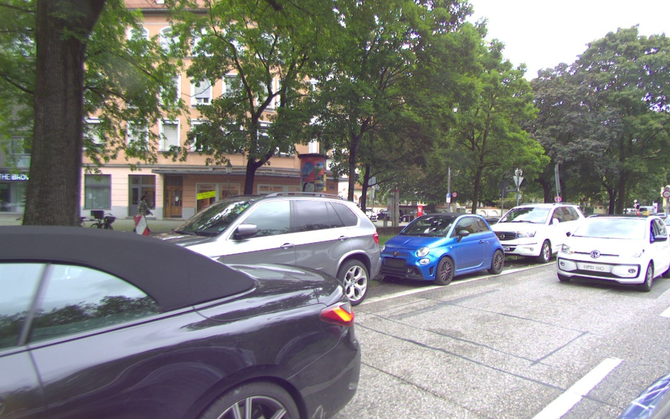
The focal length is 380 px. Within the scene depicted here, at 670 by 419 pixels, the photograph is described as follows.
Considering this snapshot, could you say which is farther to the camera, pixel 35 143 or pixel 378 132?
pixel 378 132

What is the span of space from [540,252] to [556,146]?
22.3 m

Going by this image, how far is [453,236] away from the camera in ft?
26.5

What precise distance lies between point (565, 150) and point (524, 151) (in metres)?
12.5

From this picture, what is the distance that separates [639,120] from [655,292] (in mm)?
29080

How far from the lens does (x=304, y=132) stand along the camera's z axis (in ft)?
53.1

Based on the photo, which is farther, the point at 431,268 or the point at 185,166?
the point at 185,166

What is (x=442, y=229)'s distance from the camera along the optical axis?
8502 millimetres

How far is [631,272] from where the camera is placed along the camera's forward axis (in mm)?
7213

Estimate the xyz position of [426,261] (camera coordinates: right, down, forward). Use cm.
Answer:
(189, 104, 786)

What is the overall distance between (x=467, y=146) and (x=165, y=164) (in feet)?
72.6

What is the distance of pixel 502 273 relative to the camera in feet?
30.3

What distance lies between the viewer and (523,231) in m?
11.4

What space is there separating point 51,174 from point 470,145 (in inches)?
818

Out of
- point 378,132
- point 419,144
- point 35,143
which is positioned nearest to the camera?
point 35,143

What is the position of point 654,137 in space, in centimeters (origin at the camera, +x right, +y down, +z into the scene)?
(2518, -542, 3000)

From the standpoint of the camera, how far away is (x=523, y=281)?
26.6ft

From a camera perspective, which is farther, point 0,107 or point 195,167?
point 195,167

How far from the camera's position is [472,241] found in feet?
27.9

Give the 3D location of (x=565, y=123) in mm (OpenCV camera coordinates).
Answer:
(18153, -6481, 29993)

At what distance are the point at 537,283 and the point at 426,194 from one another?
4089 cm

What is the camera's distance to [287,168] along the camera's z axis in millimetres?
30878

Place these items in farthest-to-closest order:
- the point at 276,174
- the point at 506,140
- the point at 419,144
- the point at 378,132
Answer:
the point at 276,174 > the point at 506,140 > the point at 419,144 > the point at 378,132
